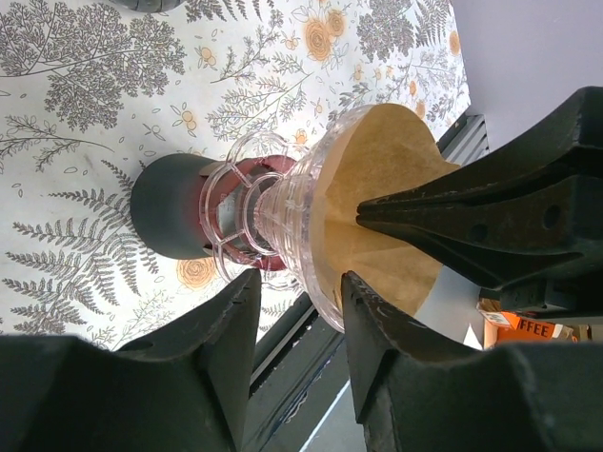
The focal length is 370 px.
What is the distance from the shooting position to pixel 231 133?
357 millimetres

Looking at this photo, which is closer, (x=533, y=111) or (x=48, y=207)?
(x=48, y=207)

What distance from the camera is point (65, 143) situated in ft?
0.86

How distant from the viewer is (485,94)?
74.3 centimetres

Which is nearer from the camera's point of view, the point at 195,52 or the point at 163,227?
the point at 163,227

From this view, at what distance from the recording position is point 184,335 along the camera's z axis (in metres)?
0.08

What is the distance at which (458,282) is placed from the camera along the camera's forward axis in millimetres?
740

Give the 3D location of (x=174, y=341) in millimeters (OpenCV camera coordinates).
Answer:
(-26, 23, 75)

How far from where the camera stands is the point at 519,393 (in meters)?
0.03

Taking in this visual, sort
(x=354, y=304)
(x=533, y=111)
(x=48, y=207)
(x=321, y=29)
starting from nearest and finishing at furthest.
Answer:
(x=354, y=304) < (x=48, y=207) < (x=321, y=29) < (x=533, y=111)

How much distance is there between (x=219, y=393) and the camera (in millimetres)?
75

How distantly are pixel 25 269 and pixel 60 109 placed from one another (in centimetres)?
11.3

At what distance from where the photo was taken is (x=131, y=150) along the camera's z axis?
0.29 metres

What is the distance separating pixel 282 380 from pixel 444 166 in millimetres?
324

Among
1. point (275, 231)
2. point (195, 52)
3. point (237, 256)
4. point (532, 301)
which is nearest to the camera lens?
point (532, 301)

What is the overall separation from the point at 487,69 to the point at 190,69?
2.037 feet

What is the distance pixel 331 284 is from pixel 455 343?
0.08 m

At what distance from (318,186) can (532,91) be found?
0.74 metres

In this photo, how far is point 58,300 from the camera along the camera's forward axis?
266 millimetres

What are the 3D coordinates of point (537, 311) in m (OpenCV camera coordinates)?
(0.105, 0.038, 0.162)

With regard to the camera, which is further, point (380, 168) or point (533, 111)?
point (533, 111)

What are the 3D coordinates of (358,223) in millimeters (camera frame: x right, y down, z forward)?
(31, -2, 200)

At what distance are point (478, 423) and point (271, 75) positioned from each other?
391 mm
